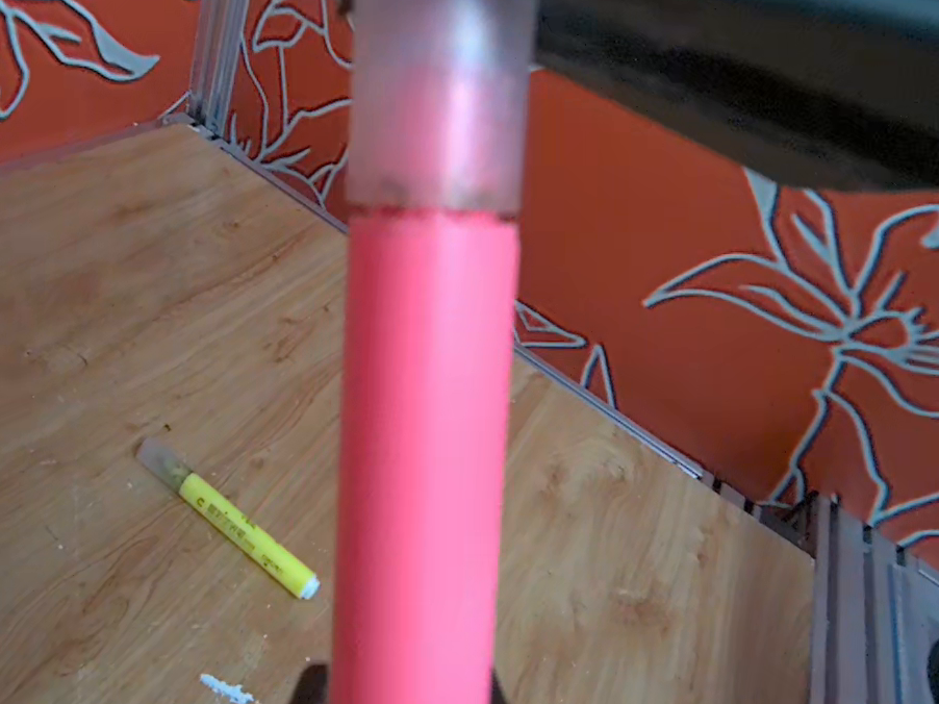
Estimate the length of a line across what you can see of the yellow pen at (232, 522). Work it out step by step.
True span ≈ 13.6 cm
Opposite edges: (143, 443), (315, 595)
Span in pixels = √((315 − 143)² + (595 − 443)²) = 230 px
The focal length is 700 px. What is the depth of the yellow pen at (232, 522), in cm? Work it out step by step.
Distance from the camera = focal length × true span ÷ span in pixels = 700 × 13.6 ÷ 230 = 41.4 cm
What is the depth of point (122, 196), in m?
0.628
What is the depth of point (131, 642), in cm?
35.7
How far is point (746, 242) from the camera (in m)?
0.588
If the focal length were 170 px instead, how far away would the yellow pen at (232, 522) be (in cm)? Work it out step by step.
Distance from the camera = focal length × true span ÷ span in pixels = 170 × 13.6 ÷ 230 = 10.1 cm
